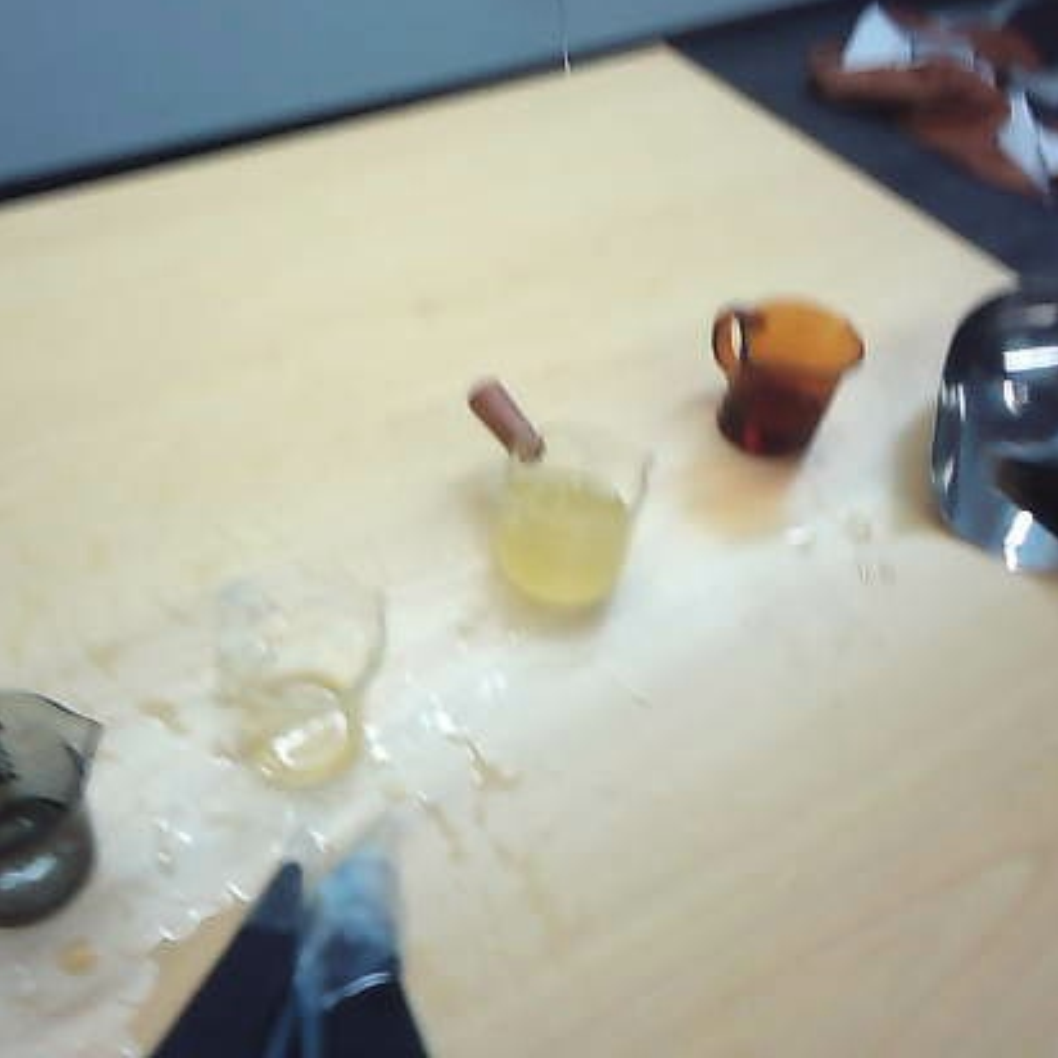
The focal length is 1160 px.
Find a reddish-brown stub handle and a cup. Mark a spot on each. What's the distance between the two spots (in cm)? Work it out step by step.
Reddish-brown stub handle: pixel (494, 404), depth ≈ 53.3 cm
Cup: pixel (784, 353), depth ≈ 57.7 cm
Gap across the image ≈ 14.8 cm
Depth gap = 57.7 - 53.3 = 4.4 cm
Total distance = sqrt(gap across the image^2 + depth gap^2) = sqrt(14.8^2 + 4.4^2) = 15.4 cm
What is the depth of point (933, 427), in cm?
61.3
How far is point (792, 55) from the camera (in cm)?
272.5
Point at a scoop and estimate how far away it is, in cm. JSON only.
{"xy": [1054, 371], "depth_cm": 61.1}
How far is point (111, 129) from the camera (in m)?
1.940
